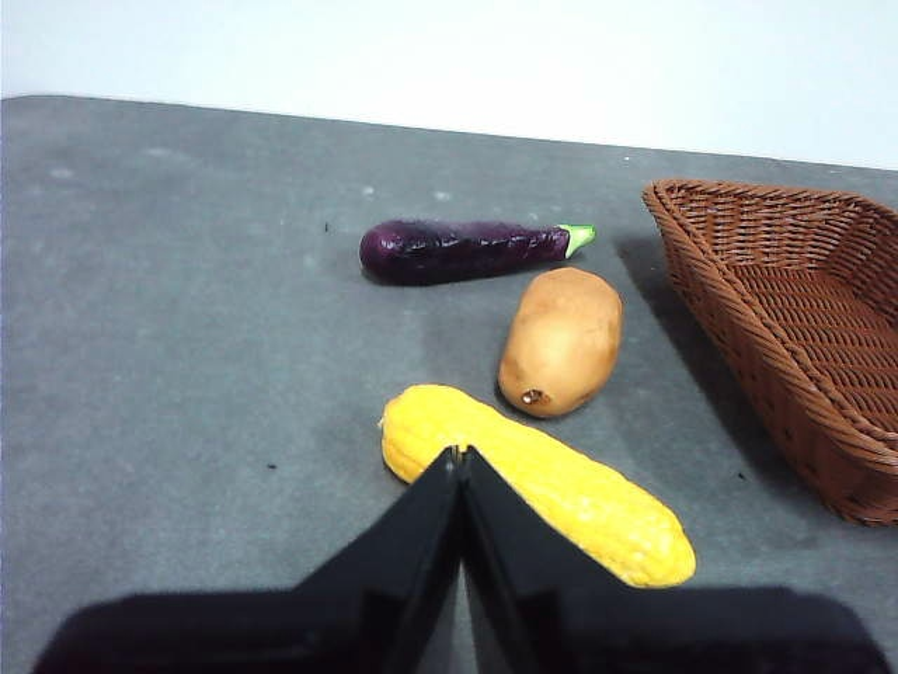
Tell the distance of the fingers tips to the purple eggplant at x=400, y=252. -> ~27.6 centimetres.
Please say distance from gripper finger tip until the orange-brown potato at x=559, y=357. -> ~16.8 centimetres.
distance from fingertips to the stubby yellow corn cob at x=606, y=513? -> ~11.5 centimetres.
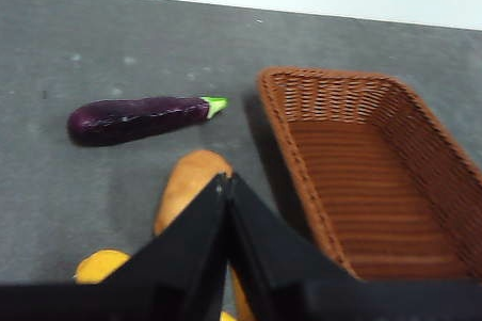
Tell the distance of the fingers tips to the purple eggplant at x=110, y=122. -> ~34.7 centimetres.
